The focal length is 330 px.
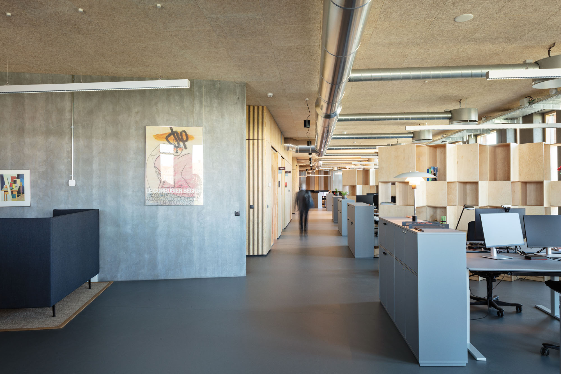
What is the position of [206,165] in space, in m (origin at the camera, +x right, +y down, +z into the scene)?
(-1.38, -0.39, 6.19)

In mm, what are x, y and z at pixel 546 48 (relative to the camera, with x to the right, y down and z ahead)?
(3830, -2001, 4773)

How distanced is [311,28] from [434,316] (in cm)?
351

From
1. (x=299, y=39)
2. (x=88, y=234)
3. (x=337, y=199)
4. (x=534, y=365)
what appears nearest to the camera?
(x=534, y=365)

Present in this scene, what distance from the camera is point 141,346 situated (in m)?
3.51

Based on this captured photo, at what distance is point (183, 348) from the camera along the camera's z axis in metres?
3.46

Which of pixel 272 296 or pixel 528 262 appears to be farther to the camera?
pixel 272 296

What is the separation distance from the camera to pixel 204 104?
20.2 ft

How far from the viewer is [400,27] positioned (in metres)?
4.12

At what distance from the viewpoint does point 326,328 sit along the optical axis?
12.9 ft

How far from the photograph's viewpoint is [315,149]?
13281mm

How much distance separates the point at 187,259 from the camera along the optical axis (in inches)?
241

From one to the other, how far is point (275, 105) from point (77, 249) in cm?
516

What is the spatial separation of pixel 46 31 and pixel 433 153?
694 centimetres

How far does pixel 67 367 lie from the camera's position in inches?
122

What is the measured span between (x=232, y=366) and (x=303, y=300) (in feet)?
6.52

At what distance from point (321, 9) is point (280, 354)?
368 centimetres

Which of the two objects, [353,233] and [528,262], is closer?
[528,262]

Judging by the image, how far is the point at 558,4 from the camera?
3.58 m

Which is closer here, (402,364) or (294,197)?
(402,364)

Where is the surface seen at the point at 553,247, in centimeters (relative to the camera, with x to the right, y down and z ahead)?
(331, 73, 402)

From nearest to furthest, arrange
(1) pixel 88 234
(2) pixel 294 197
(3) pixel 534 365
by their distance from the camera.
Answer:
1. (3) pixel 534 365
2. (1) pixel 88 234
3. (2) pixel 294 197

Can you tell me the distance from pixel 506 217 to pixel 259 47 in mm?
3900
